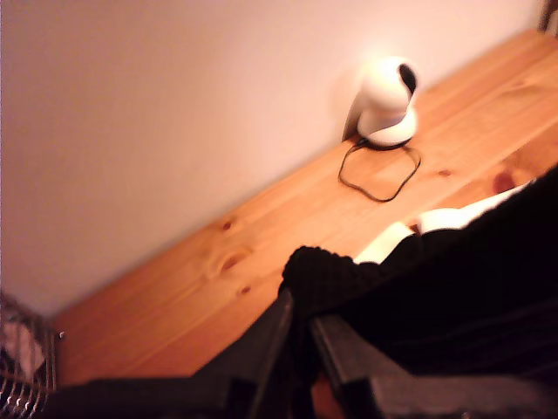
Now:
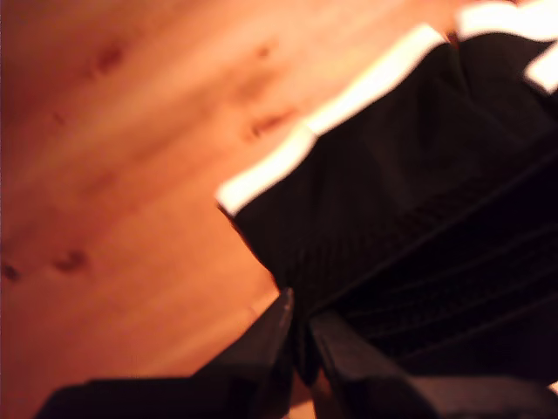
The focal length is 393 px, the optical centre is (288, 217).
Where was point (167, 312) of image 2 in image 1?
out of view
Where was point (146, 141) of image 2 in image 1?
out of view
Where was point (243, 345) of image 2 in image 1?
on the gripper
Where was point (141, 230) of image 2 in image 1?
out of view
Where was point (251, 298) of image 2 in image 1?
out of view
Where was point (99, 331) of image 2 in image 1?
out of view
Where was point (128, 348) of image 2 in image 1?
out of view
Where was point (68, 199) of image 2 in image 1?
out of view
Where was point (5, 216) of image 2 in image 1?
out of view
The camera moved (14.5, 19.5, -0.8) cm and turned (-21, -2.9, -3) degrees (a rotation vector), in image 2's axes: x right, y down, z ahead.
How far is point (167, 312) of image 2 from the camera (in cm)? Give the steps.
In image 1: out of view, so can't triangulate
Estimated depth ~ 38.7 cm
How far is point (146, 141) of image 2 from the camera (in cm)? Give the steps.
In image 1: out of view, so can't triangulate
Estimated depth ~ 45.8 cm
